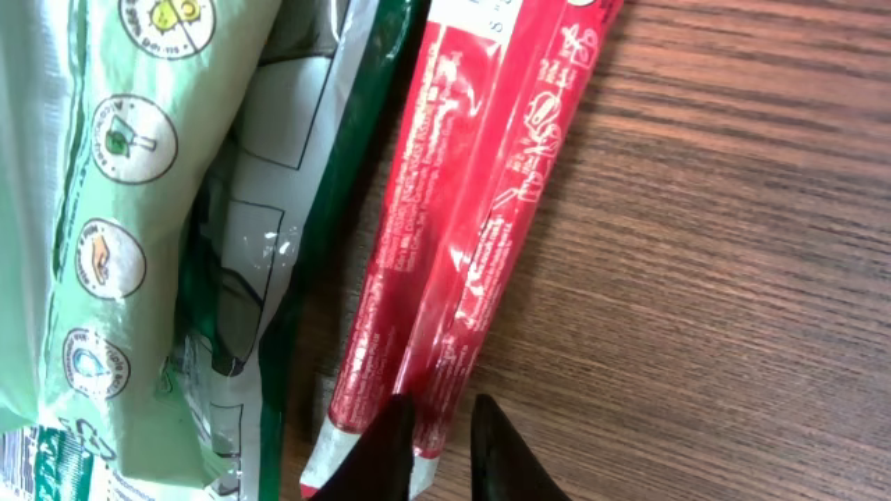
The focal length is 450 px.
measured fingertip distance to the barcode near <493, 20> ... 76 millimeters
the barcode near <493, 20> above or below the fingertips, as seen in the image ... above
